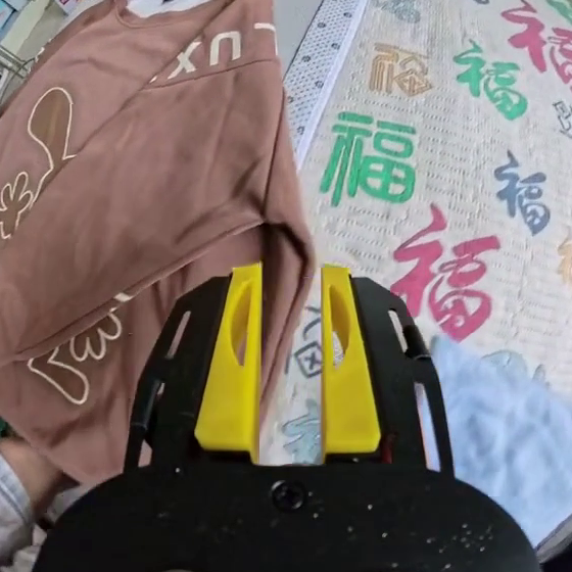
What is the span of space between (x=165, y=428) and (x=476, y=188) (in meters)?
0.321

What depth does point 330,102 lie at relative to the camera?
0.280 m

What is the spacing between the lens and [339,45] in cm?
28.1

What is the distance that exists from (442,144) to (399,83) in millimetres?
89

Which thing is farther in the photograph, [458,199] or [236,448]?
[458,199]

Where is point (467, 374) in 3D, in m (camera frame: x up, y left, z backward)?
(-0.083, -0.167, -0.228)

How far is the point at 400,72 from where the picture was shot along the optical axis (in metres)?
0.261

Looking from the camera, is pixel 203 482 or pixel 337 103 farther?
pixel 337 103

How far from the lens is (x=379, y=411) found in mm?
66

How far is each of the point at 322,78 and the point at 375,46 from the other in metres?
0.082

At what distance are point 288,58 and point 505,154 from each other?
282 millimetres

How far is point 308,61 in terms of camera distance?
11.29 inches

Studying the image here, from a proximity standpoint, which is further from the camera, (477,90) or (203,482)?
(477,90)

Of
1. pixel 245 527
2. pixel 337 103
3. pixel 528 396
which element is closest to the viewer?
pixel 245 527

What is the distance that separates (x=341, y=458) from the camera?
60 mm

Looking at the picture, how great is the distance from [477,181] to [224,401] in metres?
0.311

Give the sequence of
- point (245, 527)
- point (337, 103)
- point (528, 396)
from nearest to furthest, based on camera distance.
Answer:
point (245, 527) < point (528, 396) < point (337, 103)

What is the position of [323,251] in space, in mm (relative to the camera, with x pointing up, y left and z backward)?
(33, -35, -270)

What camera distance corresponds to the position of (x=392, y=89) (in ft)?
0.859

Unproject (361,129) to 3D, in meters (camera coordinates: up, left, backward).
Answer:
(0.164, -0.078, -0.269)

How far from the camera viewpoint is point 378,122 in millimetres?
265

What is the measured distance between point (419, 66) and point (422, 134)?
0.099 m

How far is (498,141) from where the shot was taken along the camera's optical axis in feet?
0.798
